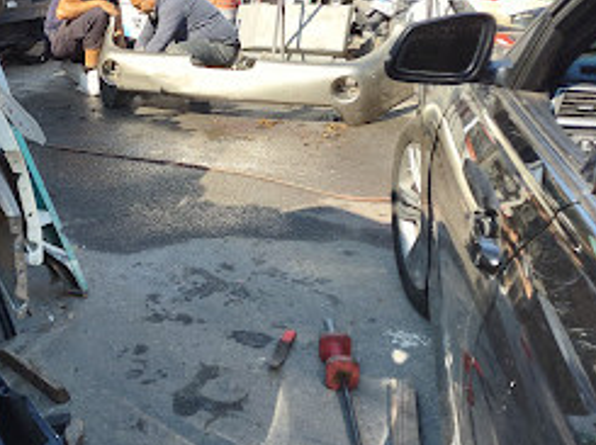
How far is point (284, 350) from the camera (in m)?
3.305
